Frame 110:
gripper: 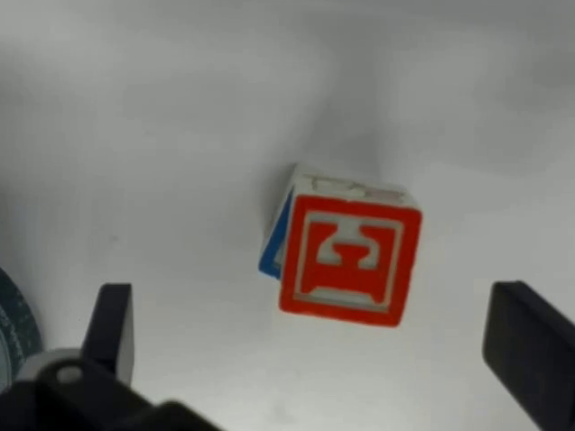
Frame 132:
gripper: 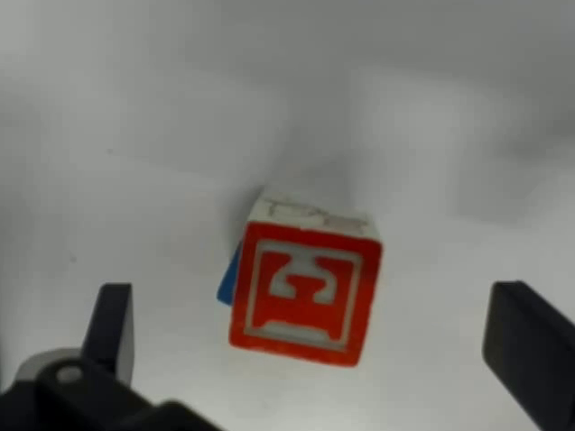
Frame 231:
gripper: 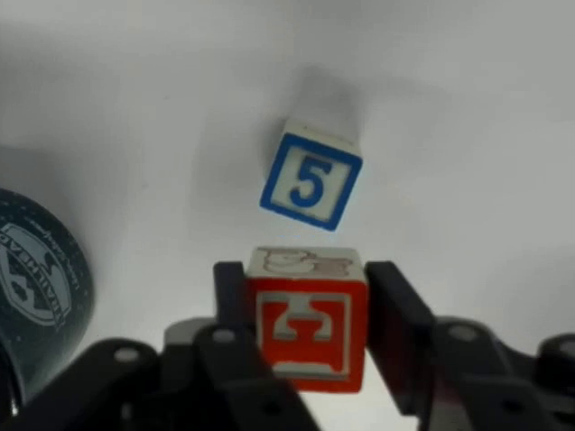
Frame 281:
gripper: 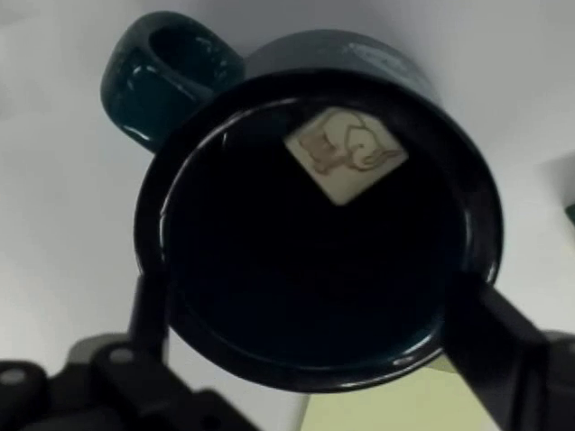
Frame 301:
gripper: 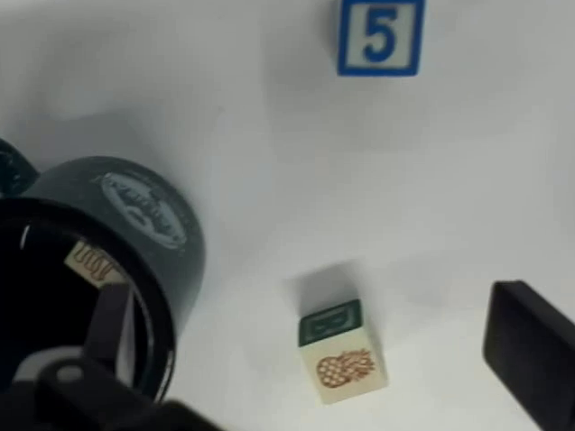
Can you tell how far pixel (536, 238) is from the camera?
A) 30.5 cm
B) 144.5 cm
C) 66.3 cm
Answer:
A
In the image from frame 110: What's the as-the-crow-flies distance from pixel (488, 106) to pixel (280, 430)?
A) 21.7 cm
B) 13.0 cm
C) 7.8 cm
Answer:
B
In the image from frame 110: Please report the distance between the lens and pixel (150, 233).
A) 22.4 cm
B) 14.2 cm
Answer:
A
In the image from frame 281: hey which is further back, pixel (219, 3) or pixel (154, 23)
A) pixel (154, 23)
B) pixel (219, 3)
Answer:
B
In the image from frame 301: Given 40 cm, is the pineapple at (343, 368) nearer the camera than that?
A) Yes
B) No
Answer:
A
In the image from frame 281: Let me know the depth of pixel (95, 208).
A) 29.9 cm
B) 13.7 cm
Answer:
A
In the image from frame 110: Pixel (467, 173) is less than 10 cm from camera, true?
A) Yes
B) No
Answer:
B
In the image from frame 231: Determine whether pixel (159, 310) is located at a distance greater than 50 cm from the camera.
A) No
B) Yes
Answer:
A
